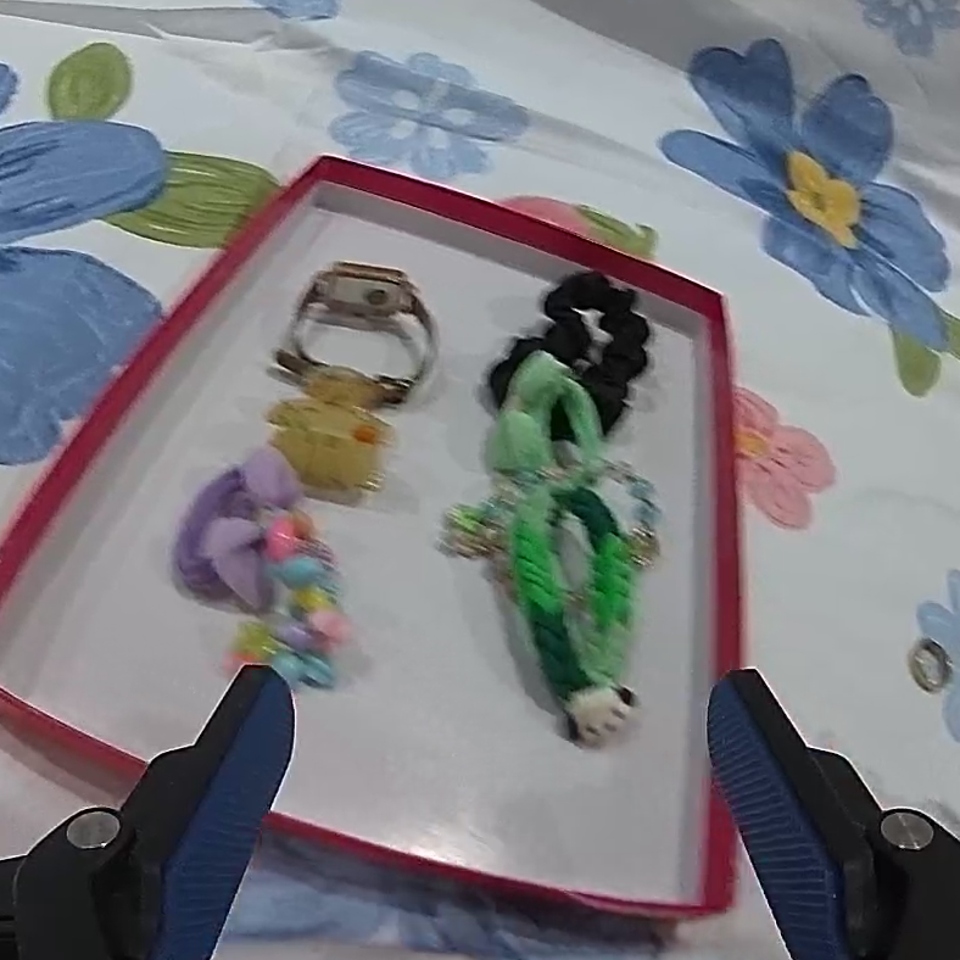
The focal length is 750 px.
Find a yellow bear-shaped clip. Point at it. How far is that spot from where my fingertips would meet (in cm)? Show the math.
Where the fingertips would meet: pixel (499, 683), depth: about 13.1 cm
Yellow bear-shaped clip: pixel (328, 436), depth: about 23.2 cm
Forward = object depth - fingertip depth = 23.2 - 13.1 = 10.1 cm
Right of the fingertips: about -5.4 cm
Down from the fingertips: about -5.1 cm
Straight-line distance = sqrt(forward^2 + right^2 + down^2) = sqrt(10.1^2 + (-5.4)^2 + (-5.1)^2) = 12.5 cm
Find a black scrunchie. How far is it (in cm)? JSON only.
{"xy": [606, 369], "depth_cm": 30.5}
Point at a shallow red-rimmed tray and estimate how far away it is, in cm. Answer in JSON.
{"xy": [436, 760], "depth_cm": 20.1}
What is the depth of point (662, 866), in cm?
19.7
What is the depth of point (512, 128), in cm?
40.4
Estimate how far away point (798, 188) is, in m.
0.503
